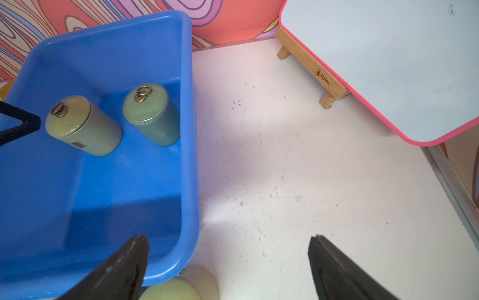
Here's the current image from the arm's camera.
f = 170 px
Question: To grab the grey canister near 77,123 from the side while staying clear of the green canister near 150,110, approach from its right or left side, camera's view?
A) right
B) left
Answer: B)

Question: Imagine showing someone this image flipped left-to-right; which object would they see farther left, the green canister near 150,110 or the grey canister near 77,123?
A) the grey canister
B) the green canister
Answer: B)

